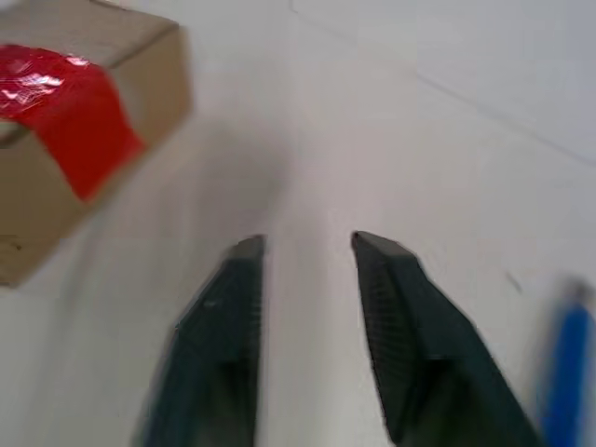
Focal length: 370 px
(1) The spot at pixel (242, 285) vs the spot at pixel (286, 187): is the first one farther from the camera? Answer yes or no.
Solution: No.
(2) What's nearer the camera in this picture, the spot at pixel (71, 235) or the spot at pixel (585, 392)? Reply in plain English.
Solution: Should be the spot at pixel (585, 392).
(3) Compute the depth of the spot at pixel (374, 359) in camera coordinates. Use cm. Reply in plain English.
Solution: Looks like 8.1cm.
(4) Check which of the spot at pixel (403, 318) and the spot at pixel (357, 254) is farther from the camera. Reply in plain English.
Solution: The spot at pixel (357, 254) is further.
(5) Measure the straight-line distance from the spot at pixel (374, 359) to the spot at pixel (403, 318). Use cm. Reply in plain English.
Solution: Straight line: 2.2cm.
